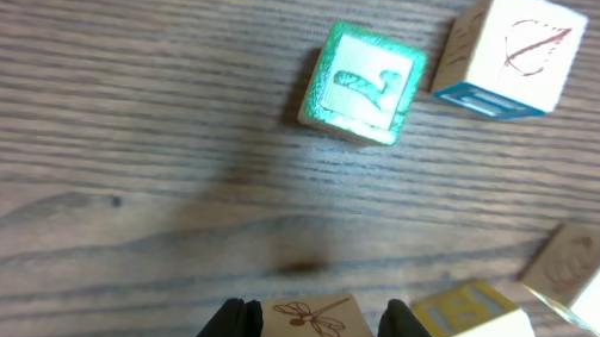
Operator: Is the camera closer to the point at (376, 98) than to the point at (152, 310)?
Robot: Yes.
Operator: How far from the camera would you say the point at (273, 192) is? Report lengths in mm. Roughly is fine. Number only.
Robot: 146
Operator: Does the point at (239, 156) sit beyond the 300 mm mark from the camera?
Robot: No.
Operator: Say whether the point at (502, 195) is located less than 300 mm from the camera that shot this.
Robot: Yes.
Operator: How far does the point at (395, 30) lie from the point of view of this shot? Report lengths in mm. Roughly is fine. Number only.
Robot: 145
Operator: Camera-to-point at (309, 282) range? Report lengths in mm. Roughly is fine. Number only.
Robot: 148
